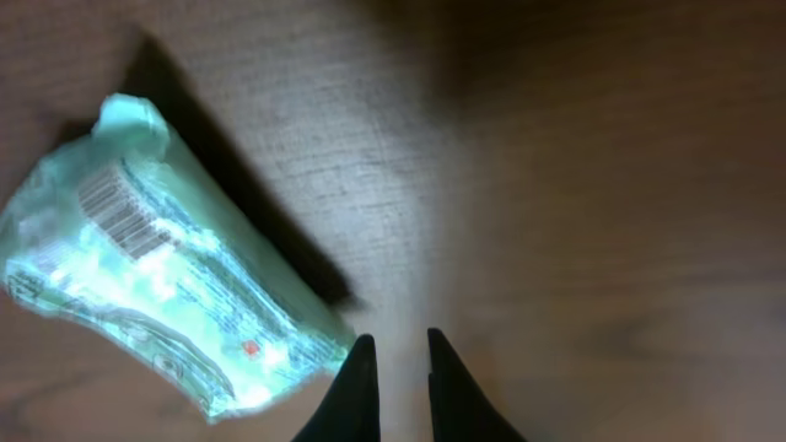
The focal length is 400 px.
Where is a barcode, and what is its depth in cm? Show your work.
Pixel: (124, 216)
Opposite edges: (90, 177), (150, 251)
Apparent size = sqrt((150 - 90)^2 + (251 - 177)^2) = 95 px
Physical size: about 2.3 cm
Depth = focal length * physical size / apparent size = 400 * 2.3 / 95 = 9.7 cm
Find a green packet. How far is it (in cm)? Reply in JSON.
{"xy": [138, 258], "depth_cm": 10.5}
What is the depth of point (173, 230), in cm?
10.4
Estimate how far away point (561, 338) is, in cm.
18.5
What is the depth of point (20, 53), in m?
0.10
